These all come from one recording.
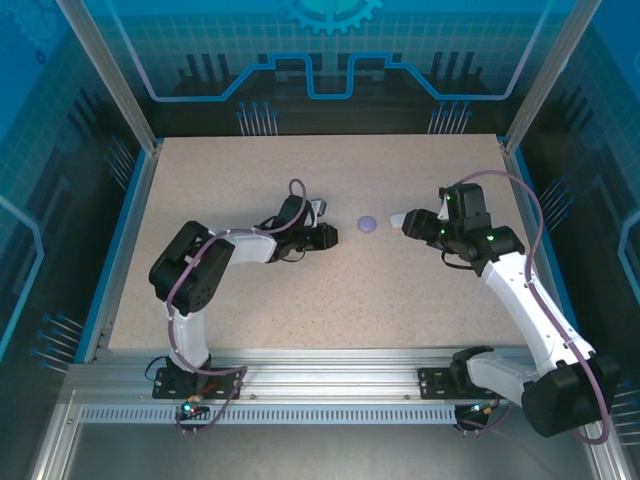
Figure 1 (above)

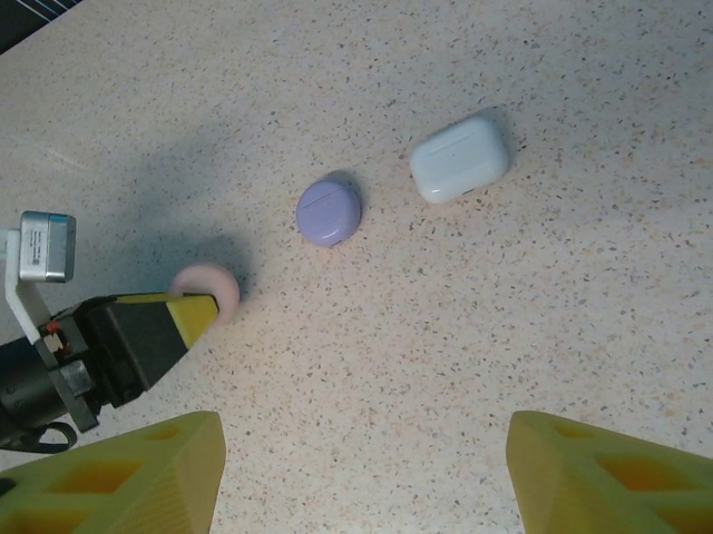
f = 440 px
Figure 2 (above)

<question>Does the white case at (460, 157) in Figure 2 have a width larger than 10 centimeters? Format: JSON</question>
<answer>{"result": false}</answer>
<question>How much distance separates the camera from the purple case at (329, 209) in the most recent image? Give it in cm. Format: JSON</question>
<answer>{"result_cm": 30.6}</answer>
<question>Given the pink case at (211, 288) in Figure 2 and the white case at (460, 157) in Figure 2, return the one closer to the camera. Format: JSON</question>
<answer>{"result": "white case"}</answer>
